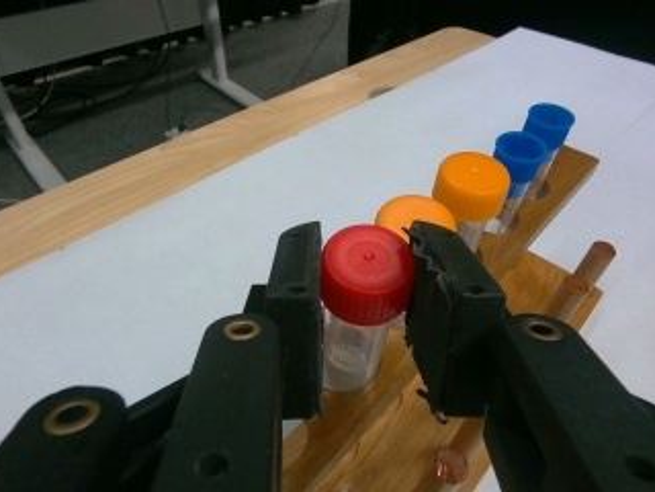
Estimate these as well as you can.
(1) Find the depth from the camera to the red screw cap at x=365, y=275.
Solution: about 92 mm
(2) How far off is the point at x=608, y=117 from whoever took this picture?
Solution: about 419 mm
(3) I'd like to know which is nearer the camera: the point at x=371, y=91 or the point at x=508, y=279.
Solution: the point at x=508, y=279
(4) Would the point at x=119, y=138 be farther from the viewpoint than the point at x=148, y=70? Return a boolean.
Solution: false
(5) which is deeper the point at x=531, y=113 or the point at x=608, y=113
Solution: the point at x=608, y=113
